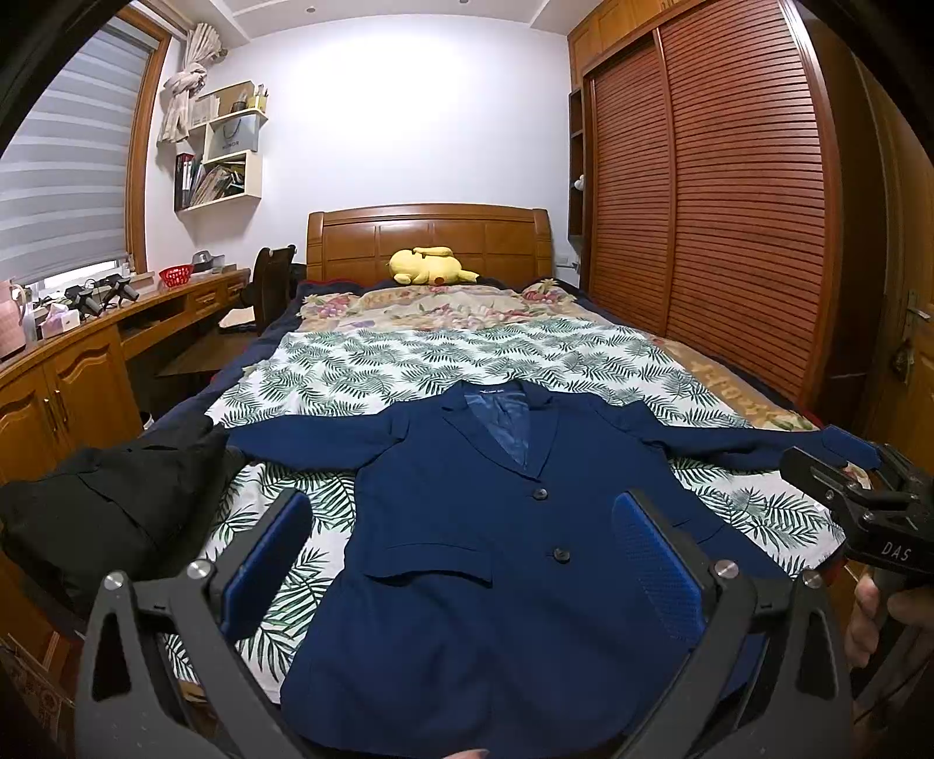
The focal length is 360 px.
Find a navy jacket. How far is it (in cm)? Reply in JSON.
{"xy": [488, 612], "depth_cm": 26.1}
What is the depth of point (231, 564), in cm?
6.7
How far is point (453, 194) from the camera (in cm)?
188.2
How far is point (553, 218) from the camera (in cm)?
199.1
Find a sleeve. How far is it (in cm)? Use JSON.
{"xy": [296, 441], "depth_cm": 51.6}
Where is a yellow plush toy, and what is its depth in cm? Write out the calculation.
Position in the image: (420, 264)
Endpoints: (389, 266), (460, 266)
Apparent size = 460 - 389 = 71 px
Physical size: about 36.6 cm
Distance = focal length * physical size / apparent size = 360 * 36.6 / 71 = 185.6 cm
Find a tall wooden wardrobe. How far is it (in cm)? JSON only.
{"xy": [711, 204], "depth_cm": 81.3}
